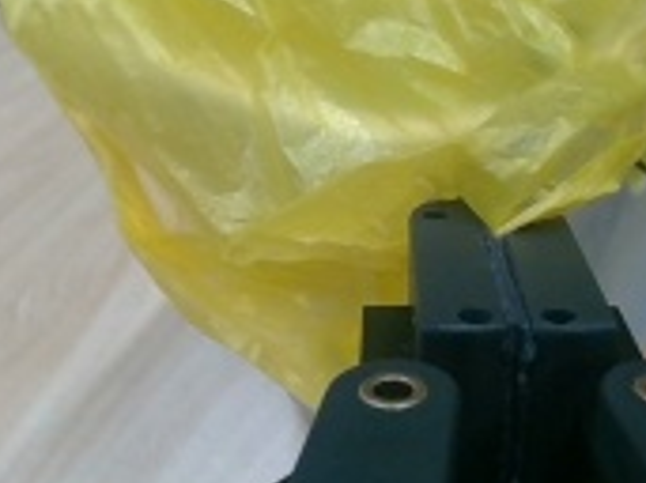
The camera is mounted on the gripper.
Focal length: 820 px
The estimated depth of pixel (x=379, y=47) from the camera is 14 cm.
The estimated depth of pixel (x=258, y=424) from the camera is 28 cm.
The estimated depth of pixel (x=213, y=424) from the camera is 28 cm.
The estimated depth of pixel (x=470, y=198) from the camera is 12 cm.
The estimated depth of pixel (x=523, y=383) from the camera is 8 cm.
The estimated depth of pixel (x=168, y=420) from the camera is 29 cm.
